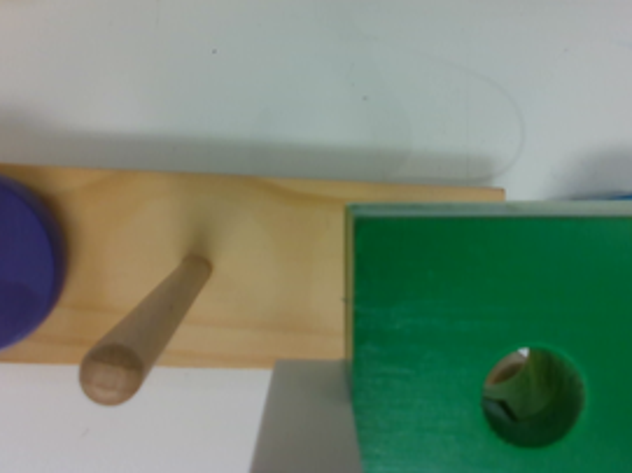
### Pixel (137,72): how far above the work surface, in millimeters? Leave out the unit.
0

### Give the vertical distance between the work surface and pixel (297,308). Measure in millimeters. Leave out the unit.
19

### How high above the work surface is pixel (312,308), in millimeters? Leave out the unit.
19

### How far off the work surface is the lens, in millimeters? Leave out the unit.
341

